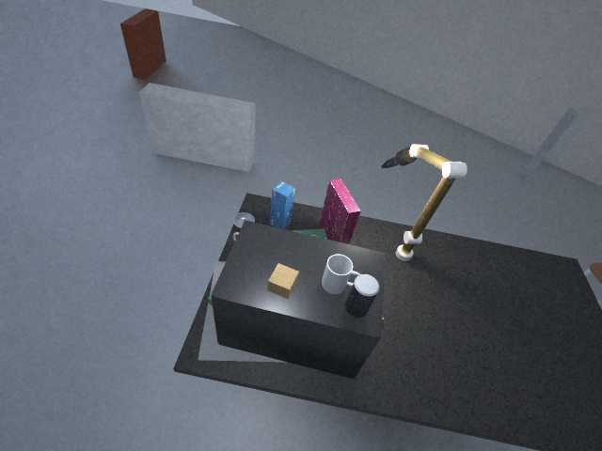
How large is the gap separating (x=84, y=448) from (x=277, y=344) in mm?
1065

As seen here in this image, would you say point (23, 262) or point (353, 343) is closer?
point (353, 343)

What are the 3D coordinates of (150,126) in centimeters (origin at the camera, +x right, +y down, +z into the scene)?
(-112.5, -74.4, 260.1)

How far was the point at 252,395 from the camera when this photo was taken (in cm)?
165.9

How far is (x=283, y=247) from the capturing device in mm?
1096

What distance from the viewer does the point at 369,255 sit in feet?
3.661

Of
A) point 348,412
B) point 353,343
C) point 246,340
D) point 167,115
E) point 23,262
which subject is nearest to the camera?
point 353,343

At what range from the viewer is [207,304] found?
4.182 feet

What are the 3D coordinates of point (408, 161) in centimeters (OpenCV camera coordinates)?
(48.0, -28.7, 154.5)

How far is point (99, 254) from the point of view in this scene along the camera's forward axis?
6.862 ft

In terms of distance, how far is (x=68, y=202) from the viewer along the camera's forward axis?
2338 mm

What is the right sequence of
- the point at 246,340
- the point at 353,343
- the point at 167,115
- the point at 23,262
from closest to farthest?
the point at 353,343 → the point at 246,340 → the point at 23,262 → the point at 167,115

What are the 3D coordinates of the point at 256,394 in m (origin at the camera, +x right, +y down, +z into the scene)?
(-0.214, 0.810, 1.664)

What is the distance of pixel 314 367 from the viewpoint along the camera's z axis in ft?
3.784

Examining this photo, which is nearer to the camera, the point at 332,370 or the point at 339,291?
the point at 339,291

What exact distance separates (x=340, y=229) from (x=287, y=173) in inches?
60.34

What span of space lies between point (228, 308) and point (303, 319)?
21.8 centimetres

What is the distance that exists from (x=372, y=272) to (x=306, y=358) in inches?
13.89

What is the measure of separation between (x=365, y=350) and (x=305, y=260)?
0.314m

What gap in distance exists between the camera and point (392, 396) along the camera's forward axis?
44.50 inches

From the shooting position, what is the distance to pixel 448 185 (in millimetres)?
1194

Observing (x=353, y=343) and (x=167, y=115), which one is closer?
(x=353, y=343)

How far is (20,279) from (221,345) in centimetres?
148.9
